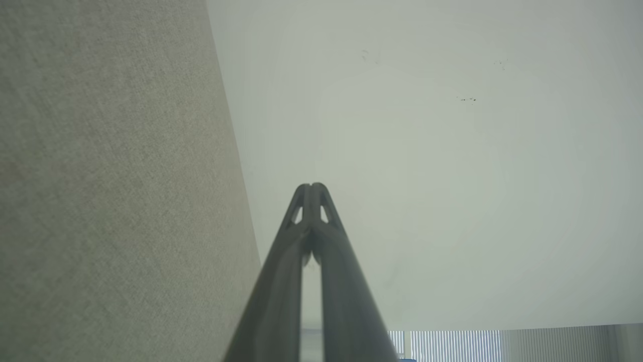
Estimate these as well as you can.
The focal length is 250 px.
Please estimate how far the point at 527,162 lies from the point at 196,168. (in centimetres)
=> About 73.5 centimetres apart.
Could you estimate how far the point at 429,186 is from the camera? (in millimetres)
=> It's about 644 millimetres away.
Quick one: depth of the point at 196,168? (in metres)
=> About 0.272 metres from the camera.
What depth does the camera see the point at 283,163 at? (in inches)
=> It's 26.7 inches away.
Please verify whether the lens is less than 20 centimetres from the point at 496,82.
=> No.
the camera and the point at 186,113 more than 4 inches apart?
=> Yes.
